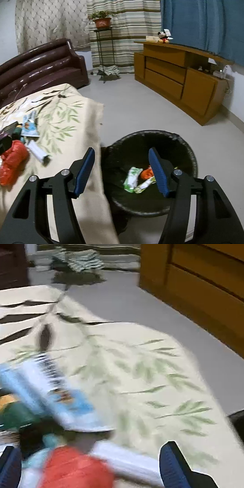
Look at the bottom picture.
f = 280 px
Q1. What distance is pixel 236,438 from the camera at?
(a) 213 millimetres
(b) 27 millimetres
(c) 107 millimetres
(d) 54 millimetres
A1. a

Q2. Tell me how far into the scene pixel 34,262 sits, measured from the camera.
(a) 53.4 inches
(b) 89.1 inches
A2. b

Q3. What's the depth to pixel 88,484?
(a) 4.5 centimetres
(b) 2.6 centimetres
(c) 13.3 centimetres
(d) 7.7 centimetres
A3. c

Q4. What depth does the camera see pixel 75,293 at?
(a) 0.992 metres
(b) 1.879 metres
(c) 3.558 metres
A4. b

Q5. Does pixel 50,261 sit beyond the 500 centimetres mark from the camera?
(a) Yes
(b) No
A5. b

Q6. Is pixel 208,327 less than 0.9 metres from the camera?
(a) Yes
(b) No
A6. b

